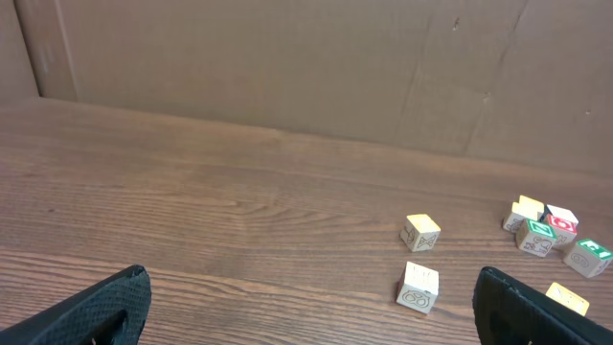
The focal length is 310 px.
Input: Of two statements, 'the yellow block at column 567, row 295 is left of the centre' and 'the yellow block at column 567, row 295 is right of the centre', which is false, the second or the first?
Output: the first
Input: If this image were projected onto a see-through screen, is the small yellow-and-cream wooden letter cube at column 420, row 233 on the left or right for viewers on the projector's side?
Output: right
Input: If the robot collected items in top-down order as shown in the photo, which of the yellow block at column 567, row 295 or the small yellow-and-cream wooden letter cube at column 420, row 233 would be collected later?
Output: the yellow block
Input: From the camera's view, the small yellow-and-cream wooden letter cube at column 420, row 233 is not on which side of the yellow block at column 567, row 295: left or right?
Output: right
Input: Which side of the photo, bottom or top, should a crop start from so that the small yellow-and-cream wooden letter cube at column 420, row 233 disappears before the yellow block at column 567, row 295?
Output: top
